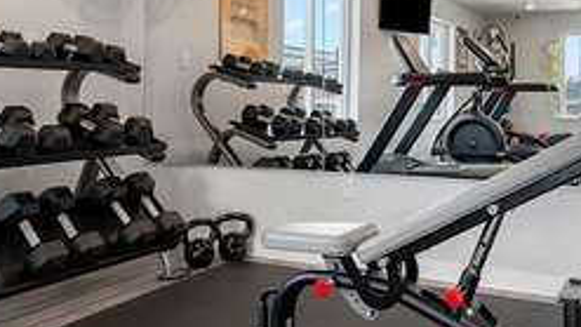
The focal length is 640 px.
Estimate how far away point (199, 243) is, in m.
3.718
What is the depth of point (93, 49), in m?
3.159
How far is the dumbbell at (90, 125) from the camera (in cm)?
318.6
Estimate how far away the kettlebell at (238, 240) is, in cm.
393.2
